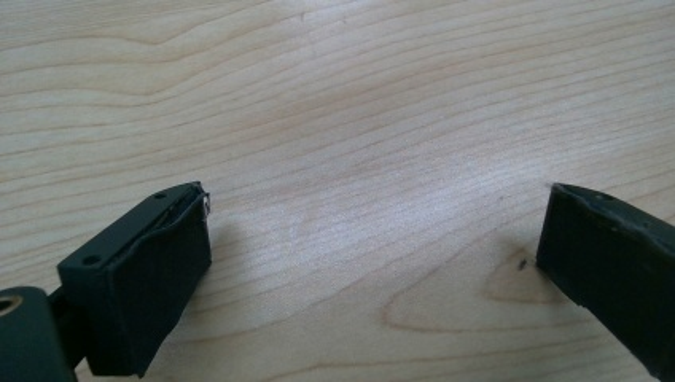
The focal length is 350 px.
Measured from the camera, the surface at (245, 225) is 10 cm away.
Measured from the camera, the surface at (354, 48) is 13 cm away.
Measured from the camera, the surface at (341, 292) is 9 cm away.
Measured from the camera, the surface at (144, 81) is 12 cm away.
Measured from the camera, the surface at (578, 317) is 9 cm away.
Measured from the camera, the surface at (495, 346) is 9 cm away.
